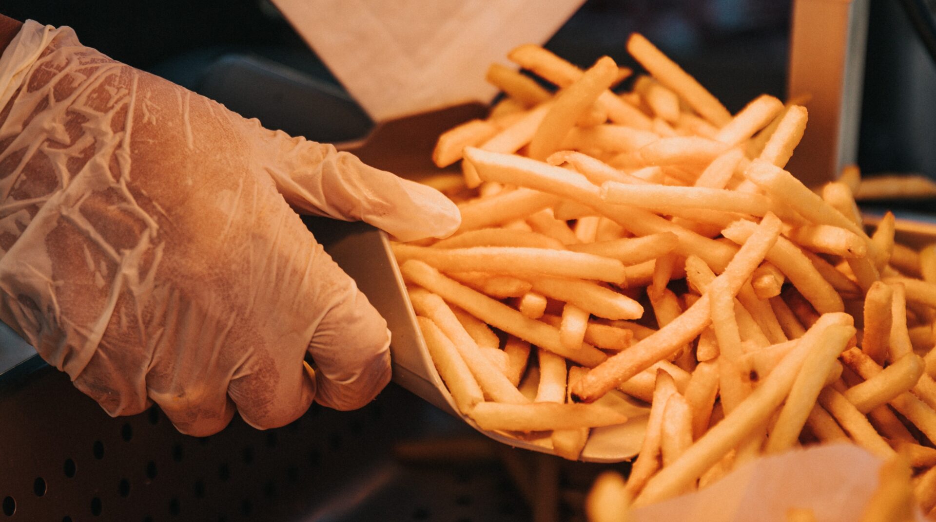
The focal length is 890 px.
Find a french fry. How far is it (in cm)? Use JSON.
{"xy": [516, 262], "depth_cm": 28.8}
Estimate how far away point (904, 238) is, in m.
0.35
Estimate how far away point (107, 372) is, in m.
0.26
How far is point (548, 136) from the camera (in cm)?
32.7
